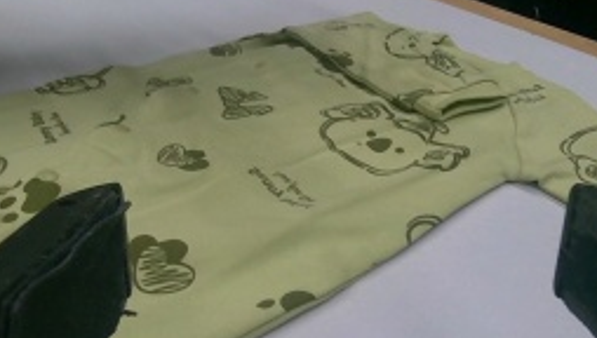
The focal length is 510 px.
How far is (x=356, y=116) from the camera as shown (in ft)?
1.078

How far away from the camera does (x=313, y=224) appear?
23.5cm

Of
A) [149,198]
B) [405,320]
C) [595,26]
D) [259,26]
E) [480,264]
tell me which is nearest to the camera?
[405,320]

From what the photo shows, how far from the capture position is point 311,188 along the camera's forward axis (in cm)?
26.4

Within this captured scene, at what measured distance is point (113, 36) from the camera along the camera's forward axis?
0.431 meters

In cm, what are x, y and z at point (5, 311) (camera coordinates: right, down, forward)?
(-3.4, 1.6, 5.8)

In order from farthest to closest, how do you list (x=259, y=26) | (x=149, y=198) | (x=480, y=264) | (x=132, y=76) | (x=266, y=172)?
(x=259, y=26), (x=132, y=76), (x=266, y=172), (x=149, y=198), (x=480, y=264)

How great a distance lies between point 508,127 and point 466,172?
0.209 feet

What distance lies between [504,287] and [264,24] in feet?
1.084

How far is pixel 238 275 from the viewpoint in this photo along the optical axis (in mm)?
209

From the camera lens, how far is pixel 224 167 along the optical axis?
27.4cm

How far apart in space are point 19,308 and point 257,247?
16.4 cm

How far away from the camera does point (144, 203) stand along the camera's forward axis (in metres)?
0.245

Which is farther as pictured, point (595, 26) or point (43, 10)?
point (595, 26)

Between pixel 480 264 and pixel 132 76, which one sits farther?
pixel 132 76

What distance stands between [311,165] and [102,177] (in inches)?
4.28

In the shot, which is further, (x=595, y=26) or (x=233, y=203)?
(x=595, y=26)

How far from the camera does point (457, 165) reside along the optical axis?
0.928ft

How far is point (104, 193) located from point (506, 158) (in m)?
0.252

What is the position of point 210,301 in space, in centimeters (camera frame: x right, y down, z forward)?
(-3.4, 5.2, 19.8)

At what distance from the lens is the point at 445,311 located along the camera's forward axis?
0.203m

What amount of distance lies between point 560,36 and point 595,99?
0.200 meters

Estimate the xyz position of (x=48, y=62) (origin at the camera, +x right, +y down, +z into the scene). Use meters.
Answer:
(-0.188, -0.080, 0.383)
